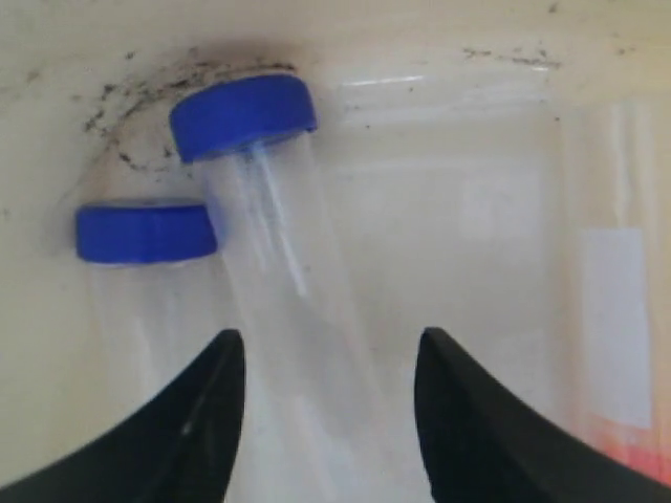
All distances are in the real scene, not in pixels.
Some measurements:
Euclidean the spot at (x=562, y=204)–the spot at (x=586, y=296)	1.0 inches.
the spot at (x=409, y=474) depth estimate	6.0 inches.
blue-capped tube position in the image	(x=275, y=252)
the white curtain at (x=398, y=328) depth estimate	White curtain not visible.
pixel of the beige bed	Not in frame.
